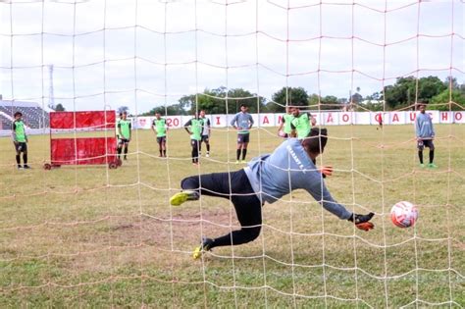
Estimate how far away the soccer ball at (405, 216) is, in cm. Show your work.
Opposite edges: (390, 214), (418, 214)
Real size: about 24.4 cm
Size in pixels = 418 - 390 = 28 px
Focal length: about 560 px
Depth = focal length * real size / size in pixels = 560 * 24.4 / 28 = 488.0 cm
